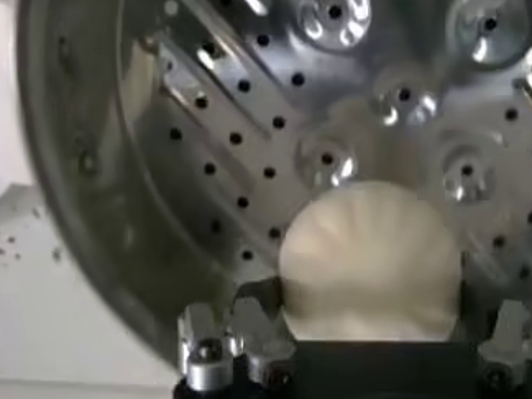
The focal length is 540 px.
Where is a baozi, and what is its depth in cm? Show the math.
Pixel: (371, 265)
Opposite edges: (279, 261), (460, 261)
Apparent size = 460 - 279 = 181 px
Actual size ≈ 7.8 cm
Distance = focal length · actual size / apparent size = 540 · 7.8 / 181 = 23.3 cm
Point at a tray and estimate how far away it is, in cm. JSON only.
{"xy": [470, 56], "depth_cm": 25.0}
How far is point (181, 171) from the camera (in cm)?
27.7
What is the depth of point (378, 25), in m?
0.247
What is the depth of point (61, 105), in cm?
21.6
